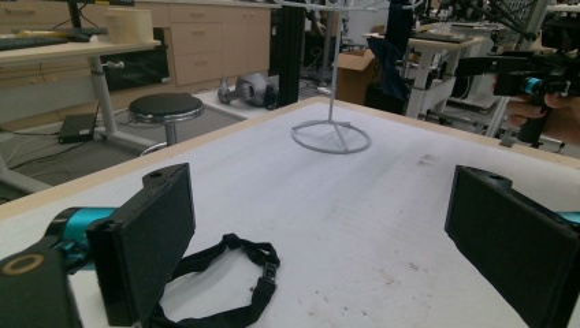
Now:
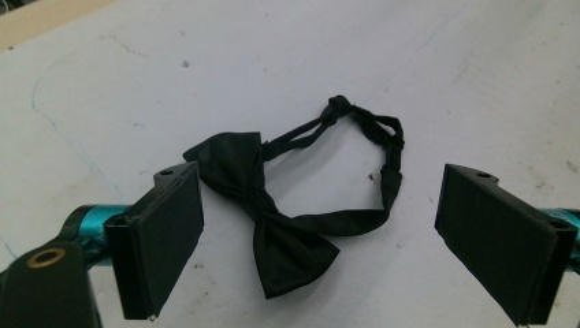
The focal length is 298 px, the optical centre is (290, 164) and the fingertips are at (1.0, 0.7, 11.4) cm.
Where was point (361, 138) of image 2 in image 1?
[248, 262]
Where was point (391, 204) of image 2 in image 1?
[264, 306]
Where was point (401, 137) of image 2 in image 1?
[275, 256]
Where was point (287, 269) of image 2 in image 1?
out of view
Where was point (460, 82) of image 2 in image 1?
[329, 218]
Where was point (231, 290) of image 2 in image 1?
out of view
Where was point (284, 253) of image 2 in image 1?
out of view
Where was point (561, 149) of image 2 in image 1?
[405, 255]
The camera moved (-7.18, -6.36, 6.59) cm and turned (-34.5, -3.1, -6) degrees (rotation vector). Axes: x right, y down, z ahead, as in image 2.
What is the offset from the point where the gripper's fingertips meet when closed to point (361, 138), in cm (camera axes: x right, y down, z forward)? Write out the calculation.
Same point in image 1: (248, 262)
Lens distortion: small
Without the rotation = (248, 262) rotated by (34.5, 3.1, 6) degrees = (265, 73)
Shift in x = 265 - 361 = -96 px
Pixels from centre = 265 - 290 = -25 px
Depth = (focal length × move right - pixels from centre × move ahead) / shift = (298 × (-7.18) - (-25) × 6.59) / (-96) = (-2139.64 - (-164.75)) / (-96) = -1974.89 / (-96) = 20.6 cm
Right of the camera = (x - centre x) × depth / focal length = (361 - 290) × 20.6 / 298 = 4.9 cm
Down from the camera = (y - centre y) × depth / focal length = (138 - 164) × 20.6 / 298 = -1.8 cm
Offset = (right, down, depth) - fingertips = (4.9, -1.8, 20.6) - (1.0, 0.7, 11.4) = (3.9, -2.5, 9.2) cm
Would the fingertips close on that exact spot? no
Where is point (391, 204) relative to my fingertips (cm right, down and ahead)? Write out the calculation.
Same point in image 1: (264, 306)
Lens distortion: small
Without the rotation = (264, 306) rotated by (34.5, 3.1, 6) degrees = (278, 114)
Shift in x = 278 - 391 = -113 px
Pixels from centre = 278 - 290 = -12 px
Depth = (focal length × move right - pixels from centre × move ahead) / shift = (298 × (-7.18) - (-12) × 6.59) / (-113) = (-2139.64 - (-79.08)) / (-113) = -2060.56 / (-113) = 18.2 cm
Right of the camera = (x - centre x) × depth / focal length = (391 - 290) × 18.2 / 298 = 6.2 cm
Down from the camera = (y - centre y) × depth / focal length = (204 - 164) × 18.2 / 298 = 2.4 cm
Offset = (right, down, depth) - fingertips = (6.2, 2.4, 18.2) - (1.0, 0.7, 11.4) = (5.2, 1.7, 6.8) cm
Would the fingertips close on that exact spot? no
